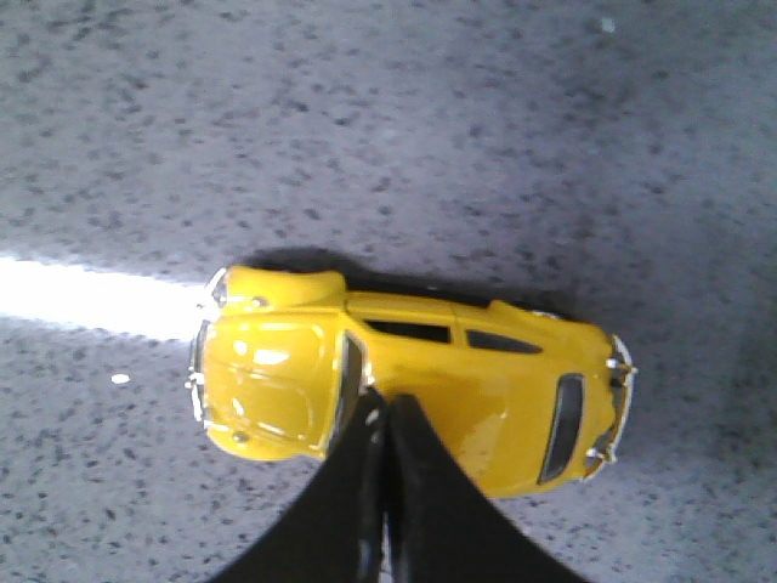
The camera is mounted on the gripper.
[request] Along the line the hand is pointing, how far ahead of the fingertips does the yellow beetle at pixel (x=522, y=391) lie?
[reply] 1.1 centimeters
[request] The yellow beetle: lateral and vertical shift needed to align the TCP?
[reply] Right: 2.7 centimeters, up: 0.4 centimeters
